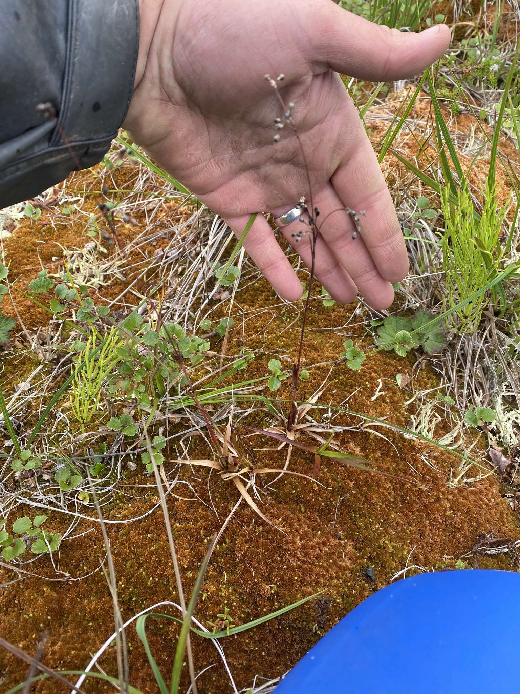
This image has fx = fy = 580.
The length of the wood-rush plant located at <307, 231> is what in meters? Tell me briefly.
It measures roughly 0.19 m.
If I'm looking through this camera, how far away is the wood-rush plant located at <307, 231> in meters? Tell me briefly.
0.31 m from the camera.
